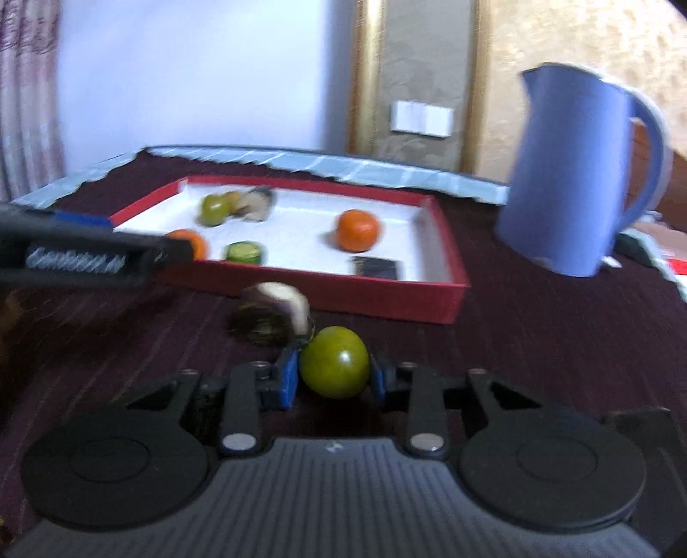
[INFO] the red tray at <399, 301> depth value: 200 millimeters
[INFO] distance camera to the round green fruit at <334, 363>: 121 millimeters
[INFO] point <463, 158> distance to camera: 884 millimeters
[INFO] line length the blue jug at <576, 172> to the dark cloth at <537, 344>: 190 millimeters
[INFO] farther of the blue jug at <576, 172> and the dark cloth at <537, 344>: the blue jug
